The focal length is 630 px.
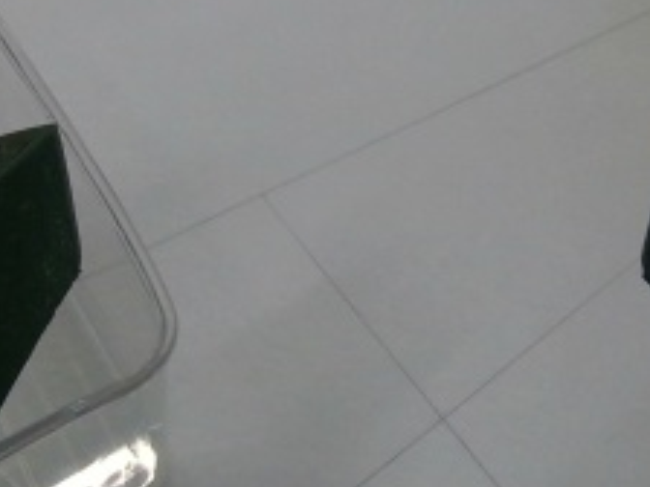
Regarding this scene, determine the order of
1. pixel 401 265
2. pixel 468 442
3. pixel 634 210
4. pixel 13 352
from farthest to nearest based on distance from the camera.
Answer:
1. pixel 634 210
2. pixel 401 265
3. pixel 468 442
4. pixel 13 352

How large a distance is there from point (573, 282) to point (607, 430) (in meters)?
0.050

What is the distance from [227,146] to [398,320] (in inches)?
3.34

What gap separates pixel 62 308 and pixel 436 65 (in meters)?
0.180

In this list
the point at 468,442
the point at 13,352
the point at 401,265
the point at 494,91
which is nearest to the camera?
the point at 13,352

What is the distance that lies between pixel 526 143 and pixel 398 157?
0.056m

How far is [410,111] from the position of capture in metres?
0.248

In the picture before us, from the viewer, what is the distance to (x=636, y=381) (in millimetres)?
199

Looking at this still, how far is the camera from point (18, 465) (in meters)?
0.152

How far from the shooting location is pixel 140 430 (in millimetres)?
163

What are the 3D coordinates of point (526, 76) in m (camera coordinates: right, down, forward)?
(0.089, -0.074, 0.274)

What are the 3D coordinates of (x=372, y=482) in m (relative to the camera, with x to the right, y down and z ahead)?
(0.012, 0.062, 0.167)

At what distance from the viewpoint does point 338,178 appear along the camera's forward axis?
221 millimetres

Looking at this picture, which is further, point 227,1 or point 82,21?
point 227,1

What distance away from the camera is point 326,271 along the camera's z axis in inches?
7.85

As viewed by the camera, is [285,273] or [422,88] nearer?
[285,273]

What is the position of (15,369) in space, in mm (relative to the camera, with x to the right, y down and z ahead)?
(-38, 15, 77)

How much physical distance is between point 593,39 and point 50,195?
0.289 metres

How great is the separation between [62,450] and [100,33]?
0.521ft

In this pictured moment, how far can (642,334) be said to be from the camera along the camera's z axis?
20.9cm

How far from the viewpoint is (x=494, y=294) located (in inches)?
8.15

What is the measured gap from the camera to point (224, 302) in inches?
7.36

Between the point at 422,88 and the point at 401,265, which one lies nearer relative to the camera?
the point at 401,265
